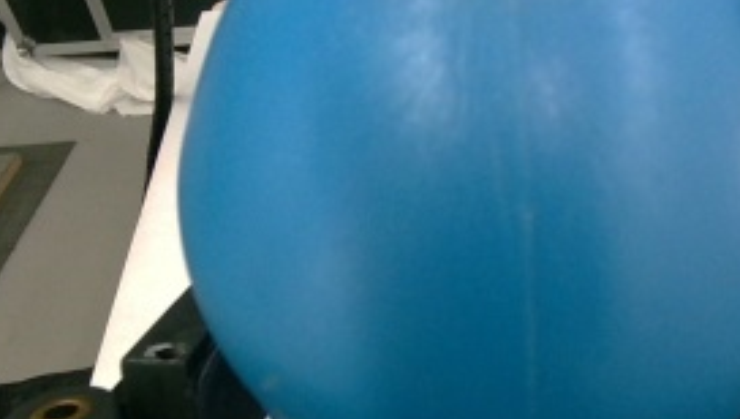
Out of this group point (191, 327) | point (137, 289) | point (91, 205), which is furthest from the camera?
point (91, 205)

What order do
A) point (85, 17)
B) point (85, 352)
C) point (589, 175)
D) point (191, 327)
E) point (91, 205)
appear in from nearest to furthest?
point (589, 175), point (191, 327), point (85, 352), point (91, 205), point (85, 17)

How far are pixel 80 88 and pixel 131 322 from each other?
1.785 metres

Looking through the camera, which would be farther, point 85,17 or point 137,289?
point 85,17

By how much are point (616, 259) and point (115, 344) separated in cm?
24.0

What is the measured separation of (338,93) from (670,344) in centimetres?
3.2

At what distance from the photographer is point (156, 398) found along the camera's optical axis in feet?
0.226

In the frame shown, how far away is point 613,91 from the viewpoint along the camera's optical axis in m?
0.043

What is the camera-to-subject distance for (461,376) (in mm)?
44

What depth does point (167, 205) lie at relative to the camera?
1.032ft

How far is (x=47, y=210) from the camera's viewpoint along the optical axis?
1451 mm

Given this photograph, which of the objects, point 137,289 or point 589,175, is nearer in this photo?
point 589,175

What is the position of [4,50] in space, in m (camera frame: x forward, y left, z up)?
(1.927, 1.118, 0.484)

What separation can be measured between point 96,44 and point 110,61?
0.060 metres

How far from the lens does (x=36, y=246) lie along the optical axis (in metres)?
1.353

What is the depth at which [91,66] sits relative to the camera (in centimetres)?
186.5

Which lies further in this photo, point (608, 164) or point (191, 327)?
point (191, 327)

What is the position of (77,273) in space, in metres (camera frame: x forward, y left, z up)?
(1.277, 0.612, -0.136)

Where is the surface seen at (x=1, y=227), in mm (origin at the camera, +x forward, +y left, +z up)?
(1411, 843, -43)

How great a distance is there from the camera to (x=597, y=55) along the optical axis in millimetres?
44

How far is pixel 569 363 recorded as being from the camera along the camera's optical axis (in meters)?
0.044

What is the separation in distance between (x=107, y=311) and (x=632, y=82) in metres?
1.275

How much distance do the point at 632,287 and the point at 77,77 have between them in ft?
6.658
